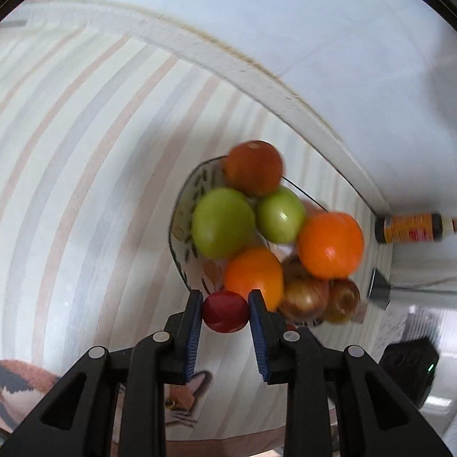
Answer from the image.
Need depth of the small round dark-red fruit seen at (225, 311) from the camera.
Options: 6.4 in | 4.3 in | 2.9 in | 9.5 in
4.3 in

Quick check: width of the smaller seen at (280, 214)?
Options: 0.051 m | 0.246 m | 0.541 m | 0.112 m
0.051 m

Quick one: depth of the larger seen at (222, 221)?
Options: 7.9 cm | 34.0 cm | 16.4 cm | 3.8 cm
16.4 cm

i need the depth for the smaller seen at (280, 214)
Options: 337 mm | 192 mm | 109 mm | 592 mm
192 mm

